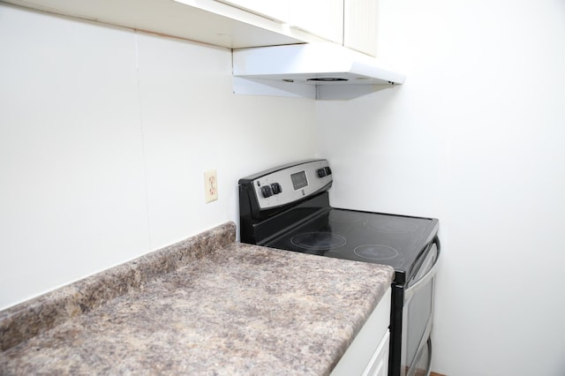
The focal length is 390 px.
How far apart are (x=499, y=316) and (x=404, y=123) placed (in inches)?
36.8

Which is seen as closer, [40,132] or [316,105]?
[40,132]

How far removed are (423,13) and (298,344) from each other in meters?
1.46

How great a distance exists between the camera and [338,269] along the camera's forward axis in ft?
3.71

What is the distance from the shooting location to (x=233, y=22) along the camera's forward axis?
91cm

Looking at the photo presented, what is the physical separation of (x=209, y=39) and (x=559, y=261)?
61.6 inches

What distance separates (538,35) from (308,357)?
1.48 meters

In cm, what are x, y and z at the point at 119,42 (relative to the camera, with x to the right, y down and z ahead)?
(-40, -36, 96)

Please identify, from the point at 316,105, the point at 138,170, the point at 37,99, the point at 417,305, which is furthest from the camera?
the point at 316,105

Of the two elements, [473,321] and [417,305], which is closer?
[417,305]

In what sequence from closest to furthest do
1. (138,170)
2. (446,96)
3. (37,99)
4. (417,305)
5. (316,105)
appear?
(37,99)
(138,170)
(417,305)
(446,96)
(316,105)

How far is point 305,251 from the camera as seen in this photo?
134 centimetres

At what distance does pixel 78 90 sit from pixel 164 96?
253 mm

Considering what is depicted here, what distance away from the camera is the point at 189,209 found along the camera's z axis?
1209 millimetres

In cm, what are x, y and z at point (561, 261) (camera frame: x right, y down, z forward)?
(111, 29, 154)

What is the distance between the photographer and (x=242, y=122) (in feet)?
4.66

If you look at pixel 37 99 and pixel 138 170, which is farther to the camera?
pixel 138 170

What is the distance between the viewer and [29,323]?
0.78 meters

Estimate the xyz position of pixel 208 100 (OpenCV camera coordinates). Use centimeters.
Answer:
(-24, -28, 125)

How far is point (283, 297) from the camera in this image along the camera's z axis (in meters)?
0.96

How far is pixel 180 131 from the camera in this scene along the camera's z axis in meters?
1.15

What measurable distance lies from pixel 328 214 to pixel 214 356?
1205 mm

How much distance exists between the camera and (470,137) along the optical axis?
5.32ft
